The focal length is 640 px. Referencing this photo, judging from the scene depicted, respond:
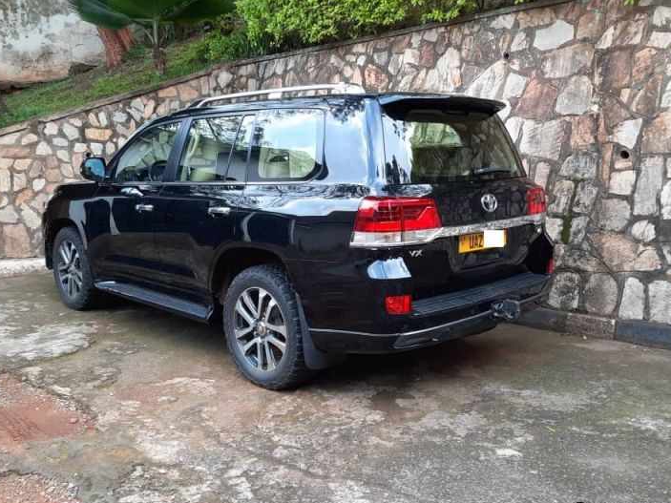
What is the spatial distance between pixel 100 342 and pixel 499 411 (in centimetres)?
322

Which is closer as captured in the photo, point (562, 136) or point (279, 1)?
point (562, 136)

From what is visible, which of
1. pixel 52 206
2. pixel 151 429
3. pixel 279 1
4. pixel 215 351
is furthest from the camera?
pixel 279 1

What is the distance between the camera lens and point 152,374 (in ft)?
14.6

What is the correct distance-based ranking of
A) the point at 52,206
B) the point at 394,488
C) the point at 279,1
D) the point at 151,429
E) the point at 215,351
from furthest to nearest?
the point at 279,1
the point at 52,206
the point at 215,351
the point at 151,429
the point at 394,488

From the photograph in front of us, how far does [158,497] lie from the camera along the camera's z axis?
2.94m

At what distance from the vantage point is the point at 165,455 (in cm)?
332

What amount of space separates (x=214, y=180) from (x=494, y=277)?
2009mm

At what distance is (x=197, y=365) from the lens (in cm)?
465

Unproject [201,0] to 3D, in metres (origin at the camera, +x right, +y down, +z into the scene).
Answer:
(-1.87, -3.51, 8.83)

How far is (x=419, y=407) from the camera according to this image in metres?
3.83

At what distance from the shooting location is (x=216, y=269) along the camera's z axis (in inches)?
172

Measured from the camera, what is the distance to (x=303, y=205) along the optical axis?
3.70 m

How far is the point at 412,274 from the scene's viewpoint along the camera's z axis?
346 centimetres

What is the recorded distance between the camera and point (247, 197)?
4.06 metres

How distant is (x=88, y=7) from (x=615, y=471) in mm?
8944

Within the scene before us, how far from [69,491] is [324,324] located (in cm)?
152

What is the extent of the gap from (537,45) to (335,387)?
3682 mm

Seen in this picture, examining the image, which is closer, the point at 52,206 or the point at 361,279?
the point at 361,279

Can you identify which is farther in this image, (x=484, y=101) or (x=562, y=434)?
(x=484, y=101)

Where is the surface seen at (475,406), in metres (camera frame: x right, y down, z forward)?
(0.84, 0.93, 3.83)

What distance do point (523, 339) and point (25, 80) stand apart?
11.7 m

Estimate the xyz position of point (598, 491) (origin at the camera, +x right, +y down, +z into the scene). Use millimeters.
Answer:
(1193, 1085, 2888)
